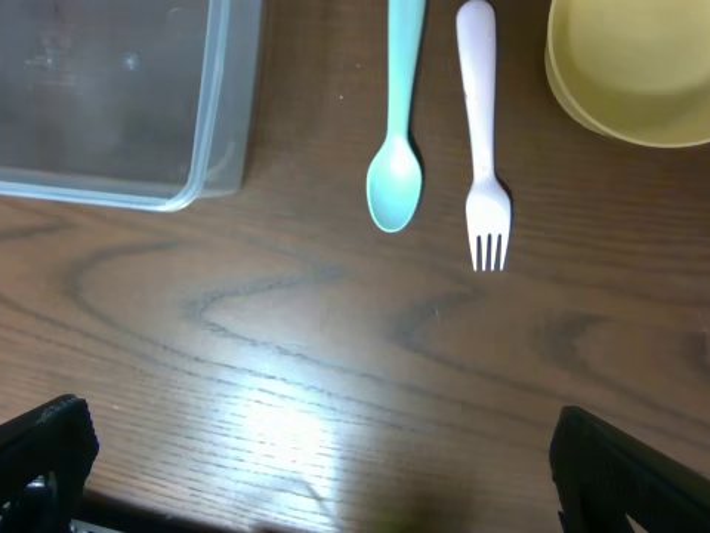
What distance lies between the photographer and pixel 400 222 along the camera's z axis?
0.980ft

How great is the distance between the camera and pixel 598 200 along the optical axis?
29.6 centimetres

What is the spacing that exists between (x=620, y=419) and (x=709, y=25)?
0.231 m

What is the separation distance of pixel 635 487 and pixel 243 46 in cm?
30.8

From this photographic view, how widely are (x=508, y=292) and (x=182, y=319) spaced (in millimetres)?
215

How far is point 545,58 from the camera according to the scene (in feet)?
0.947

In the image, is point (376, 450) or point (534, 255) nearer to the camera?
point (534, 255)

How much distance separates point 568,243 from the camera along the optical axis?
30.0cm

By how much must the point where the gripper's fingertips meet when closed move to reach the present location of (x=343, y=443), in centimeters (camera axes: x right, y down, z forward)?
(0.0, 8.5, 23.1)

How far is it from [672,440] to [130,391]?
35.6cm

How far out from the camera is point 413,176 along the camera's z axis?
0.296 m

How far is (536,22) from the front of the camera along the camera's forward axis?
28.8cm

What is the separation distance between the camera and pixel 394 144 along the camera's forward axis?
29.4 centimetres

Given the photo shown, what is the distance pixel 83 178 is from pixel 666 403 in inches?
15.90

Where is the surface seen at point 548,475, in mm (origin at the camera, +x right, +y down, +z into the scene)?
(123, 134, 317)

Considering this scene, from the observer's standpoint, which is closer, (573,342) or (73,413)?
(73,413)

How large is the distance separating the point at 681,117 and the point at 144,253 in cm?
33.5

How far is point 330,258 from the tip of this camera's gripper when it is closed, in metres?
0.221

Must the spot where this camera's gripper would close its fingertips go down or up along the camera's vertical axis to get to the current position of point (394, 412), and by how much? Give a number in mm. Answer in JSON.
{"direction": "down", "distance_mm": 62}

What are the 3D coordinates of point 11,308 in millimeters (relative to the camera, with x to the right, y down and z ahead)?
(-256, 31, 334)

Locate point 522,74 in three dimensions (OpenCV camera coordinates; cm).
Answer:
(9.8, -11.3, 29.1)

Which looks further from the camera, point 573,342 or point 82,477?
point 573,342

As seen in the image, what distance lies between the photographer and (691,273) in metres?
0.296

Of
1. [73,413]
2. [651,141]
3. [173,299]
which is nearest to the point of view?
[73,413]

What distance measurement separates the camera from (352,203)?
1.007ft

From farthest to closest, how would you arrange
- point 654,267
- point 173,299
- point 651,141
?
point 173,299
point 654,267
point 651,141

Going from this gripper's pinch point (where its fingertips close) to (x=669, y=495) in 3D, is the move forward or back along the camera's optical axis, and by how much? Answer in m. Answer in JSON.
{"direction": "back", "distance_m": 0.027}
